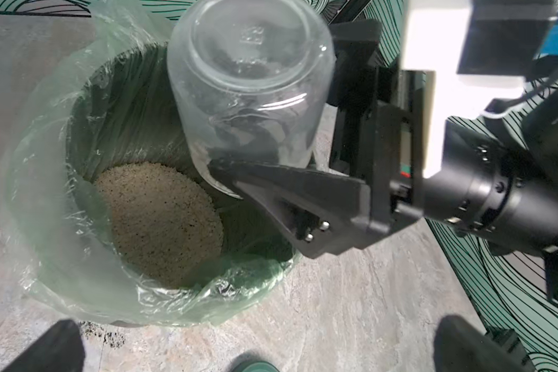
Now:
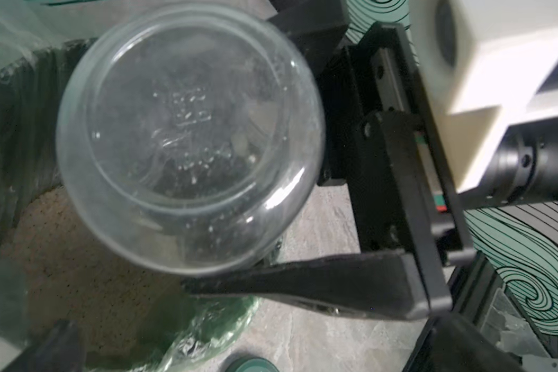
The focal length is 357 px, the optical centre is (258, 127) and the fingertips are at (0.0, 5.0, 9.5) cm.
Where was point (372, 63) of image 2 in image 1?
[391, 80]
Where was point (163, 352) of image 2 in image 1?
[203, 285]
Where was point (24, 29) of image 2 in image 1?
[141, 27]
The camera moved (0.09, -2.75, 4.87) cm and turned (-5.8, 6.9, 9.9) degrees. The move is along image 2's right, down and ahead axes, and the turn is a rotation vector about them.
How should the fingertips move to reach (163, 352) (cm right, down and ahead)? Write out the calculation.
In image 1: (203, 285)
Lens distortion: small
Without the rotation = (203, 285) rotated by (5.8, -6.9, -9.9) degrees = (186, 257)
Disparity in y = 257 - 352 = -95 px
Pixels from centre = 257 - 127 = 130 px
Depth = (focal length * move down - pixels from centre * move ahead) / disparity = (357 * (-2.75) - 130 * 4.87) / (-95) = (-981.75 - 633.1) / (-95) = -1614.85 / (-95) = 17.0 cm
Right of the camera ≈ -4.5 cm
Down from the camera ≈ 10.0 cm
From the fingertips = (right, down, depth) - fingertips = (-4.5, 10.0, 17.0) - (0.0, 5.0, 9.5) = (-4.5, 5.0, 7.5) cm
Would the fingertips close on that exact spot? no
